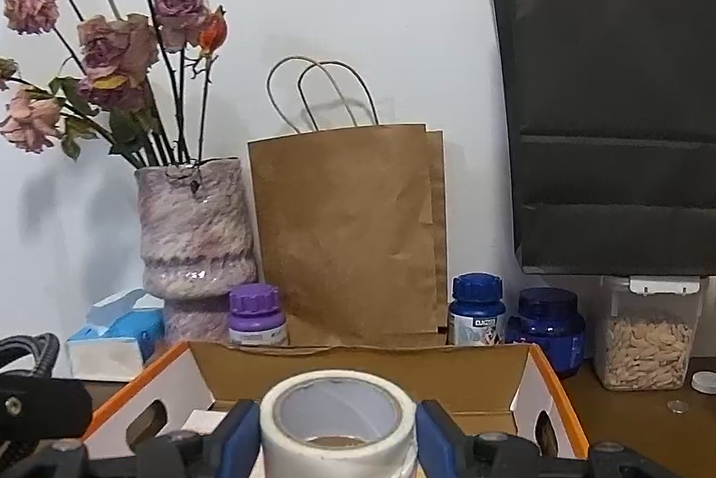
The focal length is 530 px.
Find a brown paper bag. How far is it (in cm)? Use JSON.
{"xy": [350, 205], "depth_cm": 54.1}
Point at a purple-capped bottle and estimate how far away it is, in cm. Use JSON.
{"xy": [255, 305], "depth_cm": 54.2}
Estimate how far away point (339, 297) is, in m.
0.562
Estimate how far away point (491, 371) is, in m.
0.454
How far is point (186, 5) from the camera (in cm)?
41.5
